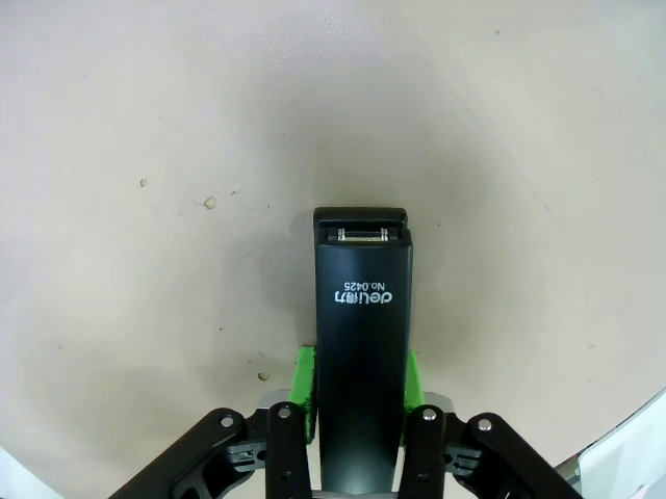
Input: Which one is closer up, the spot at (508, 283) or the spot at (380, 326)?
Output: The nearer to the camera, of the spot at (508, 283) and the spot at (380, 326), is the spot at (380, 326).
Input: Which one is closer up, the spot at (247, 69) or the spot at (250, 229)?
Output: The nearer to the camera, of the spot at (247, 69) and the spot at (250, 229), is the spot at (247, 69).
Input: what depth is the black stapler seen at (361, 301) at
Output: The scene depth at the black stapler seen at (361, 301) is 116 mm.
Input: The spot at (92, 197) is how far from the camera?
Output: In camera coordinates, the spot at (92, 197) has a depth of 125 mm.
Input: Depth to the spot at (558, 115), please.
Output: The spot at (558, 115) appears at a camera distance of 125 mm.
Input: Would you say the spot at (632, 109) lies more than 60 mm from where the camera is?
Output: Yes
